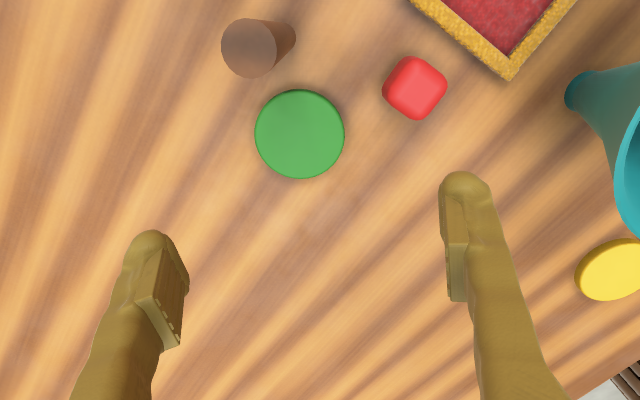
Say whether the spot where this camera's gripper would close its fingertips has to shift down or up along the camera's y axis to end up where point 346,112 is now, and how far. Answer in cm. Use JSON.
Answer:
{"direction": "up", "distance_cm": 7.0}

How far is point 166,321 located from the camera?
0.105m

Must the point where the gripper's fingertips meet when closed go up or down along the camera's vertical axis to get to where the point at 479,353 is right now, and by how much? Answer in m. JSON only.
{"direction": "down", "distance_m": 0.018}

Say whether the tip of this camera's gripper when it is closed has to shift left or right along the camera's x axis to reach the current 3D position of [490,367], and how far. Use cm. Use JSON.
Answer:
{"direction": "right", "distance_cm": 3.7}

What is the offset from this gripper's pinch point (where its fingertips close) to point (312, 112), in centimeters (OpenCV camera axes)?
(0.1, -6.8, 8.3)

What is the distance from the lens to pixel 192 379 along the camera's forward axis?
0.344 m

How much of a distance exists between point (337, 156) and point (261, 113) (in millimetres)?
57

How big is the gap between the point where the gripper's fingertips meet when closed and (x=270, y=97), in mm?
119

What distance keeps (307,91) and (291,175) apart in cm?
5.7

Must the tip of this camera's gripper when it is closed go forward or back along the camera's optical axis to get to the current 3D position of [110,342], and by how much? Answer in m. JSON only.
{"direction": "back", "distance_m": 0.046}

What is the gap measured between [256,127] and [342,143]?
0.057 meters

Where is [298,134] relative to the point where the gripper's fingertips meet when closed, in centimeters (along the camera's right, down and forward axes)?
(-0.9, -5.5, 8.9)

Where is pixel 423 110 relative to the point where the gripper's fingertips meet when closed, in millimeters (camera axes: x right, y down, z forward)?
(65, -64, 62)

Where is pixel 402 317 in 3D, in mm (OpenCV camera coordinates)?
(75, 106, 310)

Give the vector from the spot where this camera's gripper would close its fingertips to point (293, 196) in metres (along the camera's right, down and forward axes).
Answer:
(-0.014, -0.015, 0.118)

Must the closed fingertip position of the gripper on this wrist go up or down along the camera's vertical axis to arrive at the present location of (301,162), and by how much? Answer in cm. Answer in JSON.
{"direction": "up", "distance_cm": 3.8}

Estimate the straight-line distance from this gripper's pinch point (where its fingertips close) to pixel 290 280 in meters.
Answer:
0.165

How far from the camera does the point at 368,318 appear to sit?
0.310m

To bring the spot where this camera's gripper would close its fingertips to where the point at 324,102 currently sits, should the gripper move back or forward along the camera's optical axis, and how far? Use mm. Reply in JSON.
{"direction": "forward", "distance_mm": 80}

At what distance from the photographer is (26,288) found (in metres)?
0.289
